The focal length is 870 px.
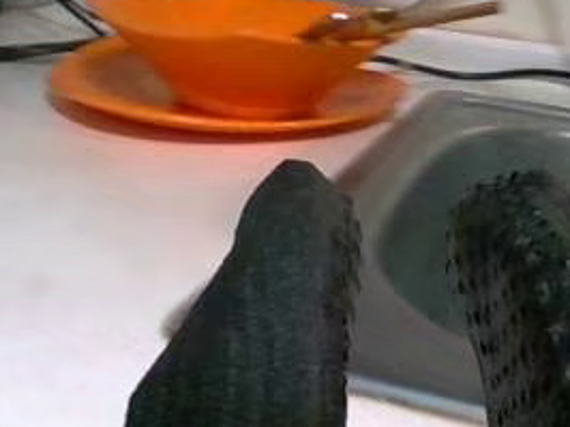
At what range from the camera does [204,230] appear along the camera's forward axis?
1.167ft

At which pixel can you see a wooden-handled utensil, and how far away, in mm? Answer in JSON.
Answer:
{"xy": [395, 22], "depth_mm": 474}

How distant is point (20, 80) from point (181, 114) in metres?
0.137

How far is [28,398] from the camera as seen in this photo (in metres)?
0.246

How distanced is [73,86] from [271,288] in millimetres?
481

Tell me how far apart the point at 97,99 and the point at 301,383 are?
1.478 feet

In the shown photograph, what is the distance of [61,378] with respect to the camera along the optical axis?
10.02 inches

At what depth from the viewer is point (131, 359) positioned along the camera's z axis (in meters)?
0.264

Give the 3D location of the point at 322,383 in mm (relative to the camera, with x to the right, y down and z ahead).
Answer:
(3, 13, 66)

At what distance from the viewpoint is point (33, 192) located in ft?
1.276

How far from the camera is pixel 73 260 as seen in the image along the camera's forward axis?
0.325 meters

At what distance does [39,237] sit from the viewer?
34.2cm

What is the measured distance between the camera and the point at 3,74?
23.46 inches

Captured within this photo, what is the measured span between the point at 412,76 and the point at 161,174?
0.303 metres

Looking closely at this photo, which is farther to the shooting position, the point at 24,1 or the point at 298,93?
the point at 24,1

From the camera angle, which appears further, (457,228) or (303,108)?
(303,108)

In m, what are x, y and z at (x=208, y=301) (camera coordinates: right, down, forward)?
(-0.006, 0.007, 0.076)

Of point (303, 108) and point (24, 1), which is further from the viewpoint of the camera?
point (24, 1)
